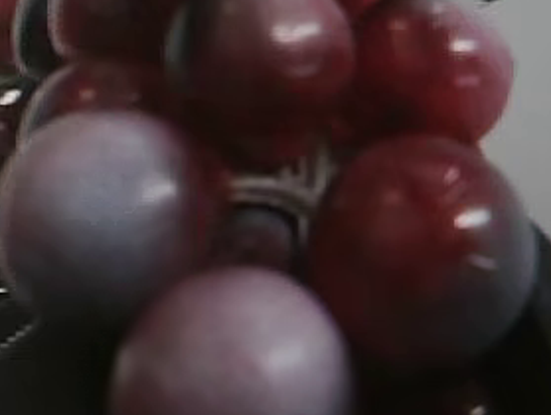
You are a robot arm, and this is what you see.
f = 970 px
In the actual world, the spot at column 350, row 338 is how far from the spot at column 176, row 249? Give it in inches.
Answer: 0.7 inches
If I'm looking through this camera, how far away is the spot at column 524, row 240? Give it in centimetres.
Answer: 9.1 centimetres
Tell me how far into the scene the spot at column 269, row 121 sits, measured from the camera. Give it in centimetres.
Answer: 9.4 centimetres
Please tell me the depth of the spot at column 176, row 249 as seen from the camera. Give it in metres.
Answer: 0.089 metres
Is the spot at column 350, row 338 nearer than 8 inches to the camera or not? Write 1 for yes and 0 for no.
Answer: 1
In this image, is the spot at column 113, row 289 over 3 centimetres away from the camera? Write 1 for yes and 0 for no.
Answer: 1
